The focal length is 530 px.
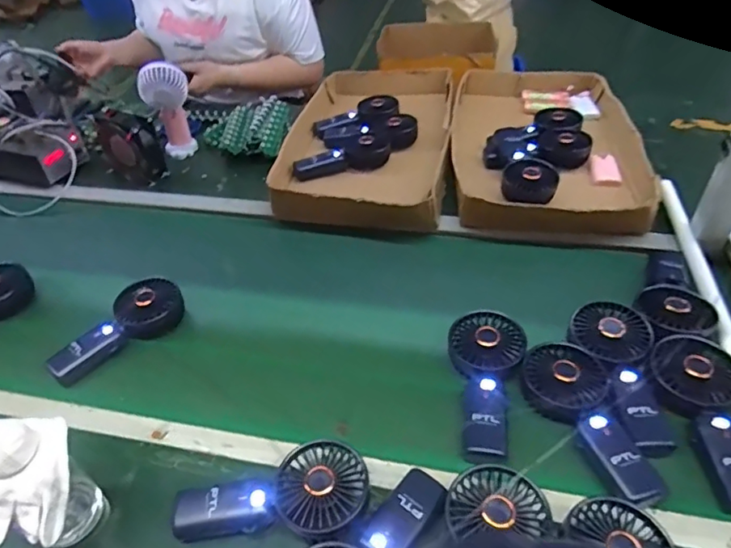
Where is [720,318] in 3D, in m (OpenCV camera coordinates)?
(0.407, 0.051, 0.633)

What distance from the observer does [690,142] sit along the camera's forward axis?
97.9 cm

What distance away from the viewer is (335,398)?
627 mm

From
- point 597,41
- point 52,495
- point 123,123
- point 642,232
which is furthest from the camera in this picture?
point 597,41

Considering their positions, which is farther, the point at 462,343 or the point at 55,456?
the point at 462,343

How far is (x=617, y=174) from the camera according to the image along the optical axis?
888 millimetres

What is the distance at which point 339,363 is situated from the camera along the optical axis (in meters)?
0.656

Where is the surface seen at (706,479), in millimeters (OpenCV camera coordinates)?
(323, 195, 522)

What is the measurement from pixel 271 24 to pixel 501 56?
3.434 feet

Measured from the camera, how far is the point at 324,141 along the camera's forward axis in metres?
1.043

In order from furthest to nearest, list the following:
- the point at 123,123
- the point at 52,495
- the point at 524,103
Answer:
the point at 524,103 > the point at 123,123 > the point at 52,495

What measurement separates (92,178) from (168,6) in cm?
48.2

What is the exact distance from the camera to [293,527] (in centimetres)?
46.2

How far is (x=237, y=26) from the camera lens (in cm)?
118.8

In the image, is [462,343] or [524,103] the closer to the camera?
[462,343]

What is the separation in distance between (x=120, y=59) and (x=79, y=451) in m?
1.049

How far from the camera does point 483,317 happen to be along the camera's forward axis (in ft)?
2.108

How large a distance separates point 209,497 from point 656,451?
43.1 centimetres

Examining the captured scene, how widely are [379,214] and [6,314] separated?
0.542 metres

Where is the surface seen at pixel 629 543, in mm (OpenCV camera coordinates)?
(210, 216, 436)

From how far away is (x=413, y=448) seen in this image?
560 mm

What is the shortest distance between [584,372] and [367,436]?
243mm

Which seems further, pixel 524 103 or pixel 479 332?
pixel 524 103
